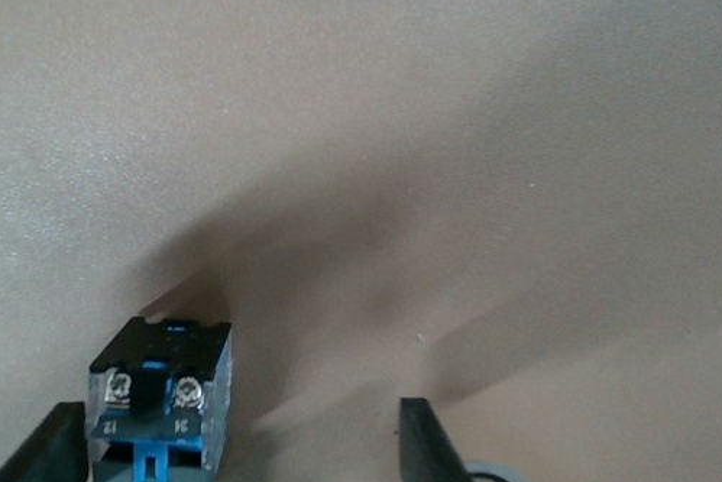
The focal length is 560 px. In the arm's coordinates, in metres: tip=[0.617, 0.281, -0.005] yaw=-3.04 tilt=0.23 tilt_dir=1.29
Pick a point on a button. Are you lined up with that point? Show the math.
Button: pixel (149, 469)
Spot straight below the gripper: (246, 410)
Gap right in the image ~ -0.017 m
Gap up in the image ~ 0.011 m (measured parallel to the ground, though from here the point appears below the landing spot)
Image right, in the arm's axes = (cos(yaw), sin(yaw)) = (cos(-3.04), sin(-3.04)) = (-0.995, -0.101)
Image up, in the arm's axes = (-sin(yaw), cos(yaw)) = (0.101, -0.995)
Move = gap right * image right + gap up * image up = -0.017 * (-0.995, -0.101) + 0.011 * (0.101, -0.995) = (0.018, -0.009) m
New position = tip + move = (0.617, 0.281) + (0.018, -0.009) = (0.635, 0.272) m
Distance to move = sqrt(0.018**2 + (-0.009)**2) = 0.02012 m
Lined up (within 0.02 m)? 0.02012 >= 0.02, so no
